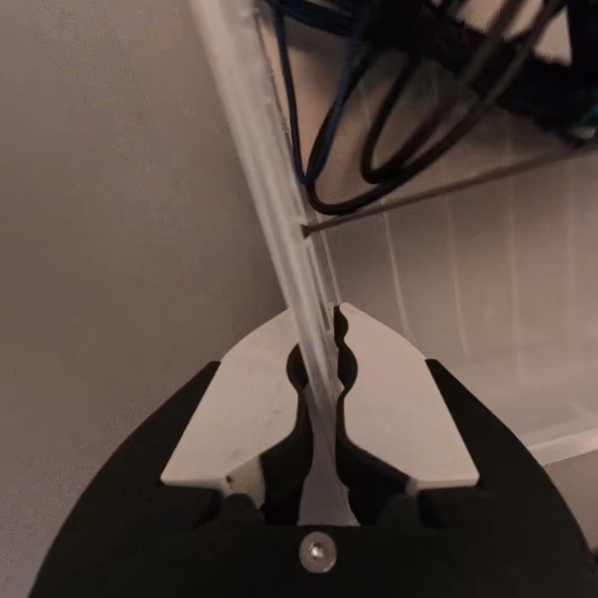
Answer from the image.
> Please report how much more distance separates the camera from the thin dark divider seen at x=483, y=178 than from the spot at x=543, y=22.
59 mm
> Please report how much more distance separates the camera from the spot at x=251, y=253 than from the spot at x=369, y=335.
75 mm
> Please report how much more distance separates the camera from the spot at x=77, y=95 than from the spot at x=398, y=423.
92 mm
> Depth estimate for the spot at x=9, y=468, please.
204 mm
> Let me know the depth of the spot at x=304, y=118.
164 mm
> Distance of the thin dark divider seen at x=483, y=178 relative to the spot at x=369, y=335?
126 mm
